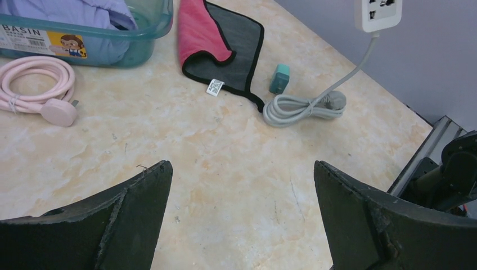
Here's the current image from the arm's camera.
[request] Pulling the white power strip socket to centre it in the picture: is the leading edge its left or right side?
[reply] Left
[request] Switching sharp focus from the teal plug to the white power strip socket, should the focus distance move nearer or farther?
[reply] Nearer
[request] Swiping the white power strip socket toward the gripper: right or left, from the camera's view?
[reply] Left
